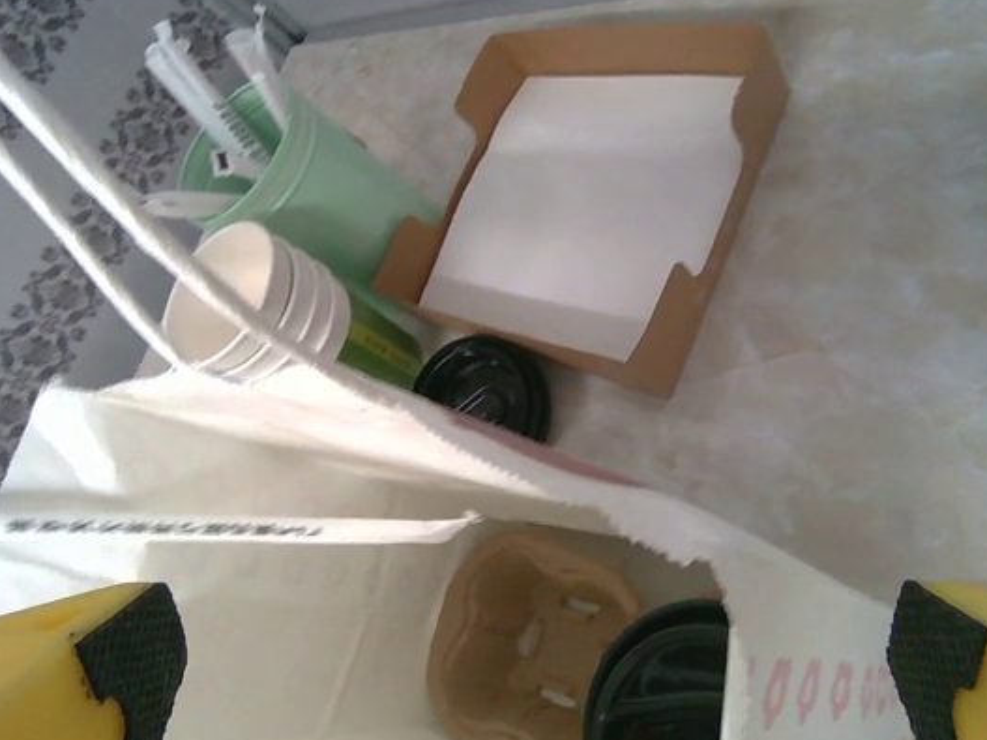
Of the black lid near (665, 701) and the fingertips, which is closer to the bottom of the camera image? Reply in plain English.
The black lid near (665, 701) is nearer the bottom of the camera image than the fingertips.
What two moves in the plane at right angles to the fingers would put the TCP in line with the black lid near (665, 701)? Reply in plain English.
1.6 inches right and 5.1 inches down to line up with the black lid near (665, 701).
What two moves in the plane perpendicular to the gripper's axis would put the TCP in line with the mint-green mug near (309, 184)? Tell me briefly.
It's 5.3 inches left and 1.4 inches down.
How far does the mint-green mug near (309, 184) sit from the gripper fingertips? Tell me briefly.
About 15.8 inches.
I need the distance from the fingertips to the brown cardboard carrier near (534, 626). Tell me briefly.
Something like 12.8 inches.
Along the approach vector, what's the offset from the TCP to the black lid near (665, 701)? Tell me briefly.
About 3.5 inches along the axis.
